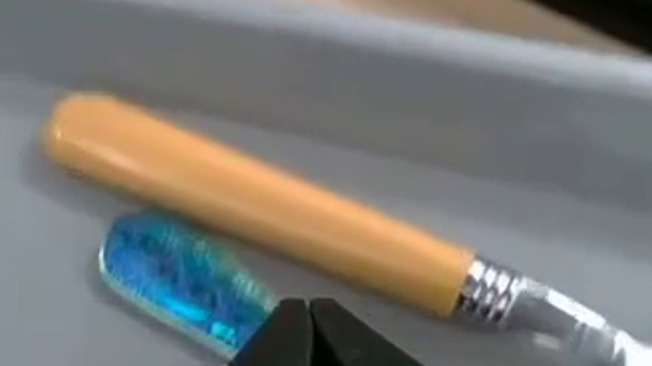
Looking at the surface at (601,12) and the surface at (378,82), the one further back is the surface at (601,12).
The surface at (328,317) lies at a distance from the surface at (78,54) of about 4 inches.
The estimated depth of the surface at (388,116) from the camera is 6 inches.
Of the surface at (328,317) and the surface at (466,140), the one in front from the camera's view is the surface at (328,317).
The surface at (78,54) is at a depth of 6 inches.
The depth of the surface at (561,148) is 5 inches.
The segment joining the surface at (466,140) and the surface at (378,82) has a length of 1 inch.
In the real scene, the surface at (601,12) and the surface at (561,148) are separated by 2 inches, point to point.
